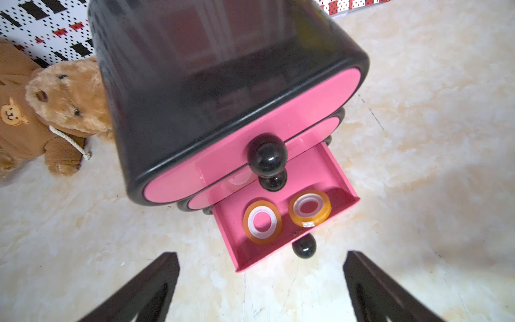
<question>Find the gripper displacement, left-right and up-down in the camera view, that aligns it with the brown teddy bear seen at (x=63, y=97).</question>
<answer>Slide 28.5 cm left and 4.4 cm up.</answer>
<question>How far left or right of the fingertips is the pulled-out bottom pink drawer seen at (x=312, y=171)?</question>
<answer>I'd say 7.4 cm right.</answer>
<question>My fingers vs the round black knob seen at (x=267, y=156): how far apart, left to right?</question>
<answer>0.5 cm right.</answer>
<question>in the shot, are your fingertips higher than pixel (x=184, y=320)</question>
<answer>Yes.</answer>
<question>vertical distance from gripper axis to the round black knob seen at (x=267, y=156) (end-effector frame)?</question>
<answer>Around 3.7 cm up, I think.</answer>
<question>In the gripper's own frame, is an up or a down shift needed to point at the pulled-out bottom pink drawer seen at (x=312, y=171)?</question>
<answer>Move the gripper down.</answer>
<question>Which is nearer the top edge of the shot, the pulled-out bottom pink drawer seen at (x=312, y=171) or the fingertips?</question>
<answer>The pulled-out bottom pink drawer seen at (x=312, y=171) is closer to the top edge than the fingertips.</answer>
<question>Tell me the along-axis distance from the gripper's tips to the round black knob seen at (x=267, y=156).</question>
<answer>Close to 4.3 cm.</answer>
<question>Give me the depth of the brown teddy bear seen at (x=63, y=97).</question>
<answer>26.2 cm, roughly.</answer>
